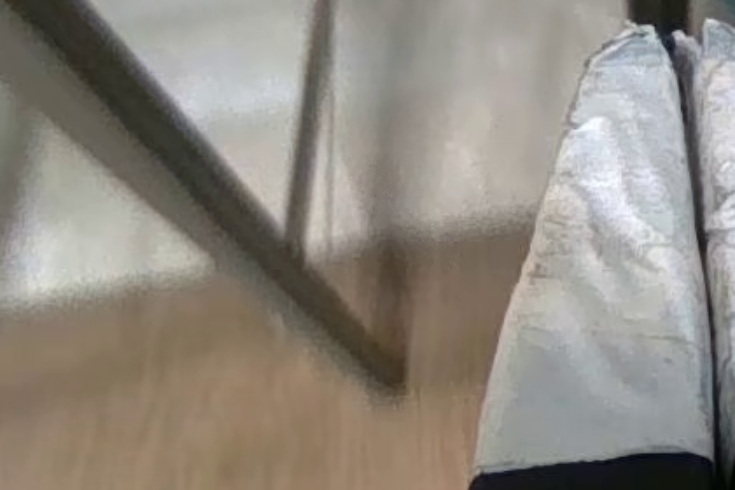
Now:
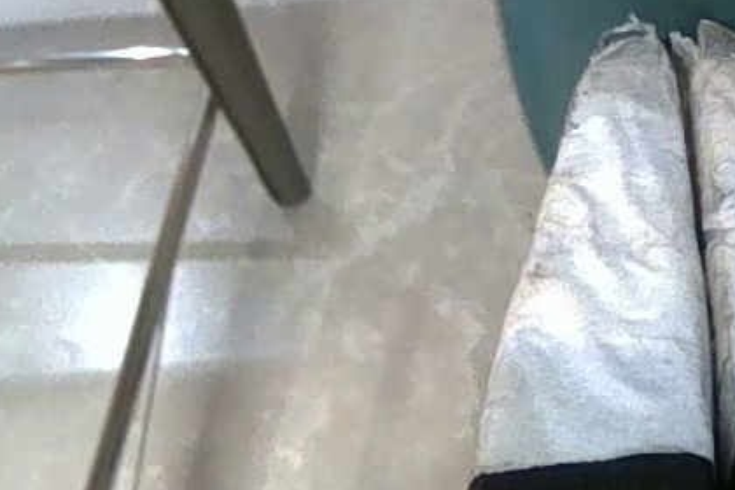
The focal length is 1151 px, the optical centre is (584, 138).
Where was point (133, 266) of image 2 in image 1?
[297, 12]
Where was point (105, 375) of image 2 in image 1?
[287, 105]
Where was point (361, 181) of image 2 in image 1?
out of view
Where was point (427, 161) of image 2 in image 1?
out of view
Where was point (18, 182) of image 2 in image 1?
out of view
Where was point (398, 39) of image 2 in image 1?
out of view
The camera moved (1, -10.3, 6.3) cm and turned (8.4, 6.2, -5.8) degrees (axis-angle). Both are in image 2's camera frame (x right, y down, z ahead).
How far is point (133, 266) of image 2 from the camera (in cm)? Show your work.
In image 1: (297, 12)
Lens distortion: small
With the camera's turn undone = (297, 12) rotated by (-8.4, -6.2, 5.8) degrees = (169, 144)
Shift in y = 144 - 266 = -122 px
Pixels from centre = 144 - 138 = 6 px
Depth = (focal length * move down - pixels from centre * move ahead) / shift = (1151 * (-10.3) - 6 * 6.3) / (-122) = (-11855.3 - 37.8) / (-122) = -11893.1 / (-122) = 97.5 cm
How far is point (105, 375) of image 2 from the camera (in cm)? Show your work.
In image 1: (287, 105)
Lens distortion: small
With the camera's turn undone = (287, 105) rotated by (-8.4, -6.2, 5.8) degrees = (144, 238)
Shift in y = 238 - 375 = -137 px
Pixels from centre = 238 - 138 = 100 px
Depth = (focal length * move down - pixels from centre * move ahead) / shift = (1151 * (-10.3) - 100 * 6.3) / (-137) = (-11855.3 - 630) / (-137) = -12485.3 / (-137) = 91.1 cm
